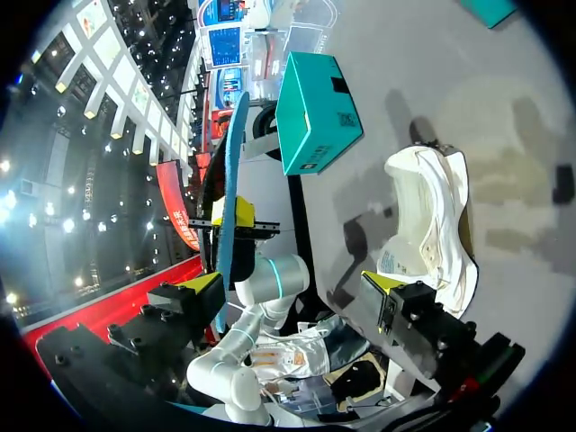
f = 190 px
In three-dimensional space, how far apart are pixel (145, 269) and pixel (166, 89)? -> approximately 6590 mm
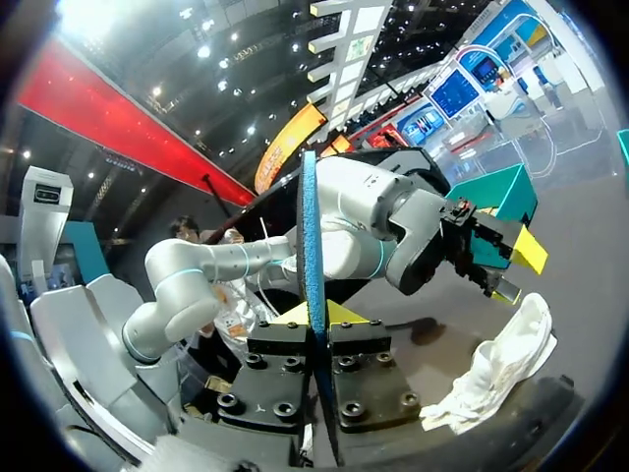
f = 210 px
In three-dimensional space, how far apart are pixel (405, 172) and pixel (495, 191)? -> approximately 2331 mm
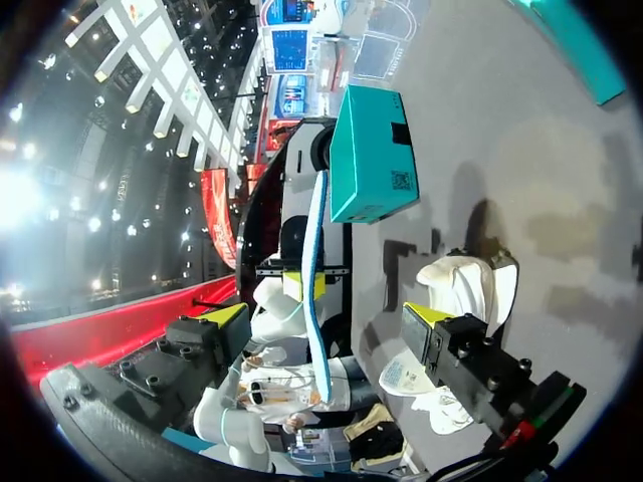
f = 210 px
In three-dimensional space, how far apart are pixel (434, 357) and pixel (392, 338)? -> approximately 533 mm
